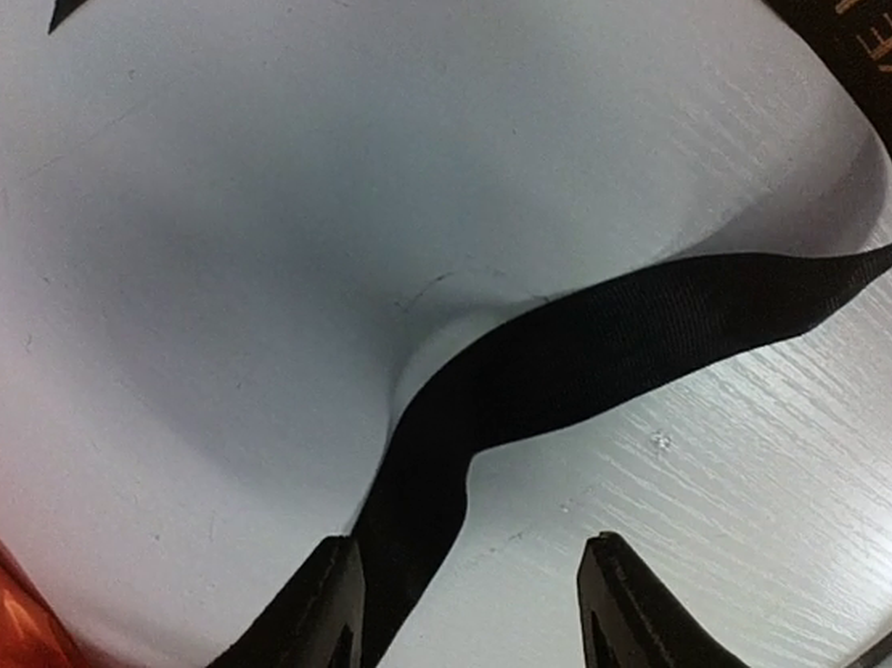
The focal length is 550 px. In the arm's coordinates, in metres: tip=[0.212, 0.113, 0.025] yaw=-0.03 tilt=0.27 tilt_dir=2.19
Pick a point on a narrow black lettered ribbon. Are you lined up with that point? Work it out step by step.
Narrow black lettered ribbon: at (635, 331)
Spot straight below the gripper: (501, 466)
Offset right in the picture ≈ 0.028 m
Offset up in the picture ≈ 0.036 m
Picture right, in the arm's axes = (cos(yaw), sin(yaw)) = (cos(-0.03), sin(-0.03)) = (1.000, -0.030)
Picture up, in the arm's axes = (-sin(yaw), cos(yaw)) = (0.030, 1.000)
Move = offset right * picture right + offset up * picture up = 0.028 * (1.000, -0.030) + 0.036 * (0.030, 1.000) = (0.029, 0.035) m
Goal = tip + move = (0.212, 0.113) + (0.029, 0.035) = (0.241, 0.148) m
Distance to move = sqrt(0.029^2 + 0.035^2) = 0.045 m
Lined up (within 0.02 m)? 0.045 >= 0.02, so no
